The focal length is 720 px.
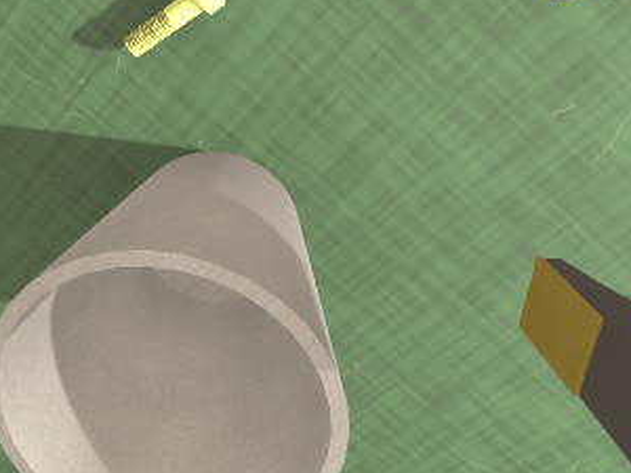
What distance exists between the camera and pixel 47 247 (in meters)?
0.204

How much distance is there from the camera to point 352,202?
0.199m

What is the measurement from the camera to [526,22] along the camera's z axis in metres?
0.180

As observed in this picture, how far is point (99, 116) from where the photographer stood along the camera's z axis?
187 millimetres

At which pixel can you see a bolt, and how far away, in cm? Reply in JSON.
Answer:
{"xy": [177, 13], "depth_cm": 16.9}

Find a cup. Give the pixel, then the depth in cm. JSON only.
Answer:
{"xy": [175, 366], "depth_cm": 18.2}

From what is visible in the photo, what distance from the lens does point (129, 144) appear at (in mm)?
191
